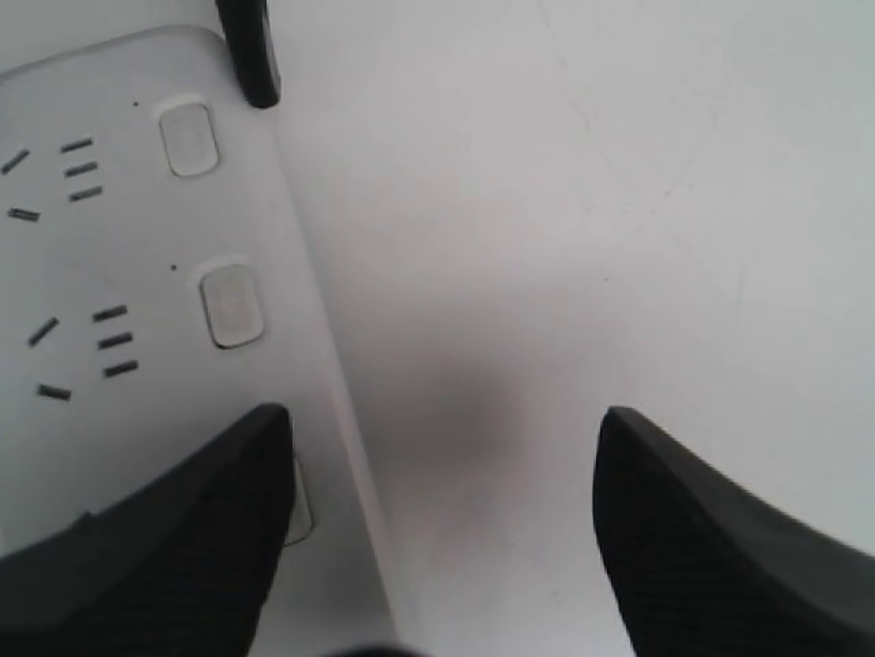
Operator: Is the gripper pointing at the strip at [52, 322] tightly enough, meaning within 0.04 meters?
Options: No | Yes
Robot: No
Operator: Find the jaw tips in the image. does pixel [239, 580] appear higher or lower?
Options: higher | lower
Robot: lower
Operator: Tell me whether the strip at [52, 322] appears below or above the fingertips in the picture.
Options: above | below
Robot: above
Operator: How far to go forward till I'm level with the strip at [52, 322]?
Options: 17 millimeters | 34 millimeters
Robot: 34 millimeters
